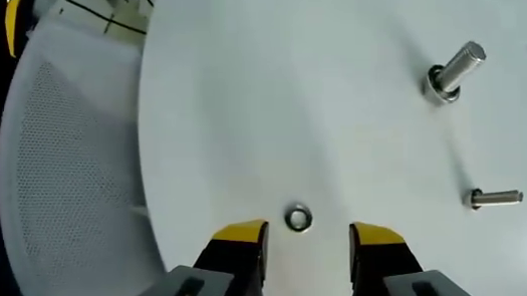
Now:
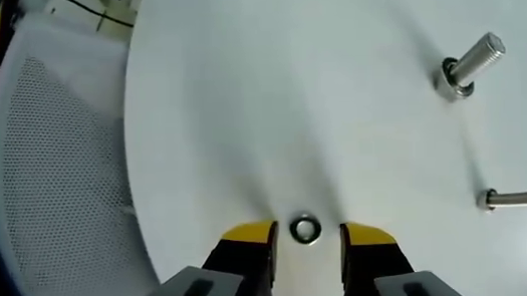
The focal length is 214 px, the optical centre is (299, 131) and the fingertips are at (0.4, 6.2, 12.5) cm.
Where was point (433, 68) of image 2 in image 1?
[421, 75]
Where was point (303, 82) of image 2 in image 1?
[302, 88]
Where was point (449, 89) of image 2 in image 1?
[434, 95]
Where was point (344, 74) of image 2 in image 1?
[339, 81]
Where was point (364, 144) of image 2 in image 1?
[356, 146]
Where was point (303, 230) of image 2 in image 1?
[296, 219]
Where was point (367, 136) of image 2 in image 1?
[358, 138]
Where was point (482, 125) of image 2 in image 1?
[469, 129]
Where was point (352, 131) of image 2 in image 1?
[345, 134]
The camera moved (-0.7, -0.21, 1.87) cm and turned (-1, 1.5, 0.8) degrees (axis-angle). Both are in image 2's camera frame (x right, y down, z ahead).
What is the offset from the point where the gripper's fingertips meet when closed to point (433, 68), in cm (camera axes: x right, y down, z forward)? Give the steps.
Same point in image 1: (421, 75)
Lens distortion: too large to triangulate
Depth ≈ 15.0 cm
Right of the camera ≈ 11.3 cm
Down from the camera ≈ -5.4 cm
Offset = (right, down, depth) - fingertips = (11.3, -5.4, 15.0) - (0.4, 6.2, 12.5) = (10.9, -11.6, 2.5) cm
Between the fingers? no
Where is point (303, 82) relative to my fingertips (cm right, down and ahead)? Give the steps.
Same point in image 1: (302, 88)
Lens distortion: small
With the camera's turn undone = (302, 88) rotated by (1, -1.5, -0.8) degrees = (296, 84)
Shift in x = 296 - 303 = -7 px, too small to triangulate
Depth ≈ 14.7 cm
Right of the camera = (x - centre x) · depth / focal length = (303 - 299) · 14.7 / 214 = 0.3 cm
Down from the camera = (y - centre y) · depth / focal length = (82 - 131) · 14.7 / 214 = -3.4 cm
Offset = (right, down, depth) - fingertips = (0.3, -3.4, 14.7) - (0.4, 6.2, 12.5) = (-0.1, -9.6, 2.2) cm
Between the fingers? no
